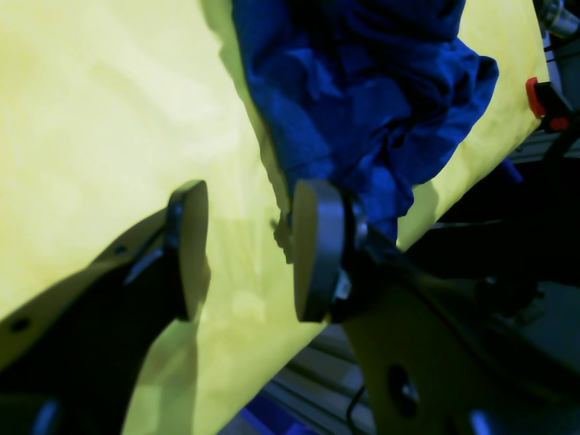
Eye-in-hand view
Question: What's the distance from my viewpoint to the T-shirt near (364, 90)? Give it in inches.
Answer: I'd estimate 8.3 inches.

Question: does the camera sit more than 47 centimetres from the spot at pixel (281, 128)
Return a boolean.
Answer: false

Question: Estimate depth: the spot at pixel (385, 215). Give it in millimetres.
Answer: Maybe 224 millimetres.

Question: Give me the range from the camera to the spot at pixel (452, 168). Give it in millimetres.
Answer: Estimated at 356 millimetres.

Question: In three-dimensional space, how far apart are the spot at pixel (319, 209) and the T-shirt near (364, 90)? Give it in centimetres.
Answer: 14.7 centimetres or so.

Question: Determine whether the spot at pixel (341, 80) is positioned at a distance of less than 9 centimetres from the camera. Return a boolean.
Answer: false

